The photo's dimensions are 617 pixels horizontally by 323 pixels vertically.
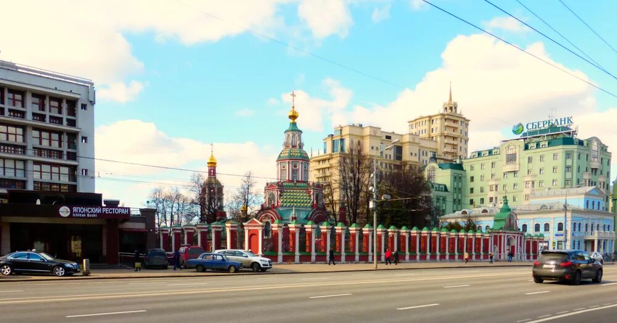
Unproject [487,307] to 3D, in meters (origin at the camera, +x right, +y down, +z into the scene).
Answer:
(5.22, 4.27, 15.95)

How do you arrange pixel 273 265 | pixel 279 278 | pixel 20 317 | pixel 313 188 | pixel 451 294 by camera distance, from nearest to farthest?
pixel 20 317, pixel 451 294, pixel 279 278, pixel 273 265, pixel 313 188

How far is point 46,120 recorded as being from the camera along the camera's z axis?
63.5m

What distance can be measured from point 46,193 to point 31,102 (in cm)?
2526

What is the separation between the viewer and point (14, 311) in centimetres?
1375

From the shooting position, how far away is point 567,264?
23.9 metres

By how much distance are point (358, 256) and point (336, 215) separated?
1079 inches

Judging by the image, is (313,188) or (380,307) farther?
(313,188)

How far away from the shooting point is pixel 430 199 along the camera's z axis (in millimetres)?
78562

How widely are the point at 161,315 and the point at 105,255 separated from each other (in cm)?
2907

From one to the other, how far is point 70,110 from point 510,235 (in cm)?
5588

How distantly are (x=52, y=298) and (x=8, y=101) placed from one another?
51962 mm

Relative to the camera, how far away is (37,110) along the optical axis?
63188 mm

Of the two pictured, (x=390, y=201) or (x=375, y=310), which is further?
(x=390, y=201)

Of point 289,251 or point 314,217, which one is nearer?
point 289,251

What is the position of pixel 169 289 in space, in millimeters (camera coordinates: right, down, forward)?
(-5175, 4772, 20391)

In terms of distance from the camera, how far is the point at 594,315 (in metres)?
14.5

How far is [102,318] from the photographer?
12.9 m

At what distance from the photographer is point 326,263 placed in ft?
154

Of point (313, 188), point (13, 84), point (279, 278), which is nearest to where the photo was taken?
point (279, 278)

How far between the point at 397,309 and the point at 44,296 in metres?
11.2

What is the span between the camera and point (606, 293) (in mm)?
20781

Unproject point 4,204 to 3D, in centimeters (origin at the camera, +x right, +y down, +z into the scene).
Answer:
(-1993, 279, 3572)
